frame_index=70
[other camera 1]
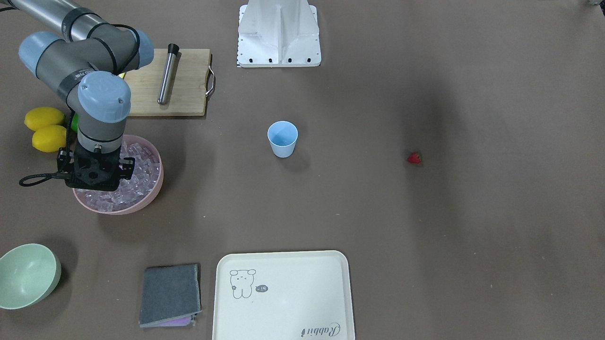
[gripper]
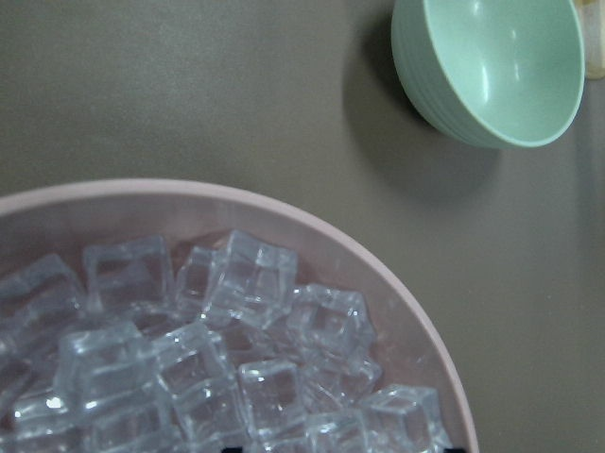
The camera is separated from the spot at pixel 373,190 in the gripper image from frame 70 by 10.1 inches.
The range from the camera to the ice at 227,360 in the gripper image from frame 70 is 6.5 inches.
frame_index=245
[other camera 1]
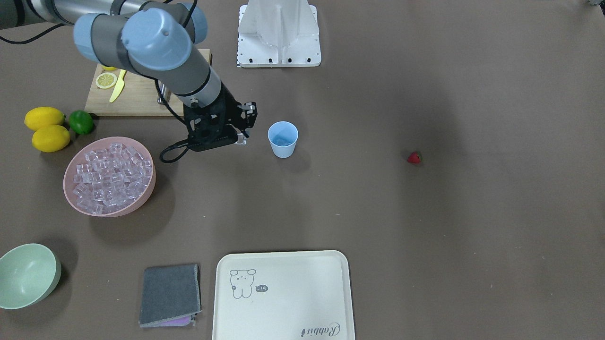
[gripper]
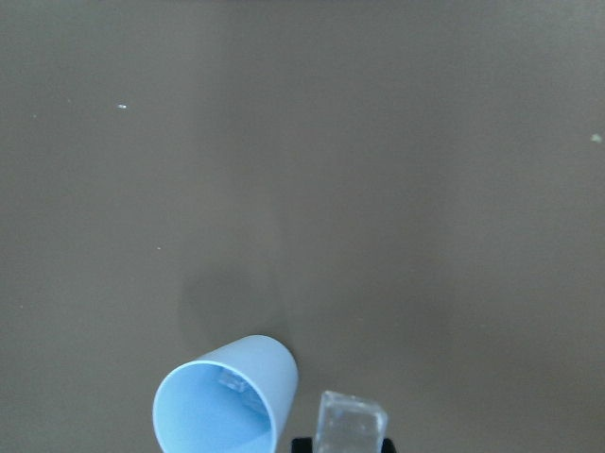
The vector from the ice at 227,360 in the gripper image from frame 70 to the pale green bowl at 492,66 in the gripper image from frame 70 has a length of 10.3 inches.
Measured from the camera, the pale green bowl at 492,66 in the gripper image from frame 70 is 11.8 inches away.
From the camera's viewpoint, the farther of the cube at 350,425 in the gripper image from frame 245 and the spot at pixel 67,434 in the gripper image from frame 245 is the spot at pixel 67,434 in the gripper image from frame 245.
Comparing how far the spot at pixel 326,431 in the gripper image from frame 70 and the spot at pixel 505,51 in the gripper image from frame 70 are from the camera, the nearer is the spot at pixel 326,431 in the gripper image from frame 70.
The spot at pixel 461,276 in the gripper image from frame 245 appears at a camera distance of 11.4 inches.
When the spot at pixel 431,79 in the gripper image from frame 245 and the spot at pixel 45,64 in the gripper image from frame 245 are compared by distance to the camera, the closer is the spot at pixel 431,79 in the gripper image from frame 245.
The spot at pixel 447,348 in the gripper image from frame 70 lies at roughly 10.8 inches from the camera.
